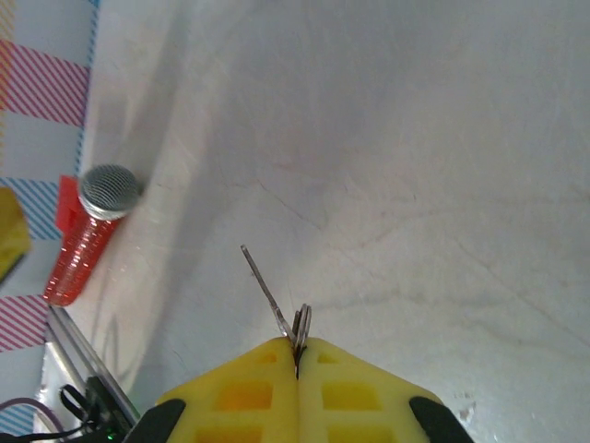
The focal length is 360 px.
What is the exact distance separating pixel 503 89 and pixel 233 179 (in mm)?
167

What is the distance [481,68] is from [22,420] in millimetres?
755

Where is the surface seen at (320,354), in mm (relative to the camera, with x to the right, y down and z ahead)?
(7, 30, 82)

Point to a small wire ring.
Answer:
[302,325]

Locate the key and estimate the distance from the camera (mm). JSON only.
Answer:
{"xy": [265, 285], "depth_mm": 223}

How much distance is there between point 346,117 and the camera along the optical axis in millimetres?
187

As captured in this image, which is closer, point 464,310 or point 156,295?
point 464,310

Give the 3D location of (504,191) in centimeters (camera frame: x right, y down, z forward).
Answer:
(8.1, -1.2, 13.5)

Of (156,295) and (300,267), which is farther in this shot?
(156,295)

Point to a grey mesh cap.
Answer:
[110, 189]

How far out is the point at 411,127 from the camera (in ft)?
0.533

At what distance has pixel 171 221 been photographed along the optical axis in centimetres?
30.6

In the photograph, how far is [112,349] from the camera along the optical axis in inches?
15.10

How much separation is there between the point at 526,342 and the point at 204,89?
0.261 meters

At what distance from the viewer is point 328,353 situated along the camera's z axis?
0.082 m

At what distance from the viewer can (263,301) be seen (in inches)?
8.84

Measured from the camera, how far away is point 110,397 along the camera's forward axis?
373mm

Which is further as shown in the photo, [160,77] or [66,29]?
[66,29]

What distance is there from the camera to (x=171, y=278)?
0.996ft

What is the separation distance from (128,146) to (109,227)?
0.087 m
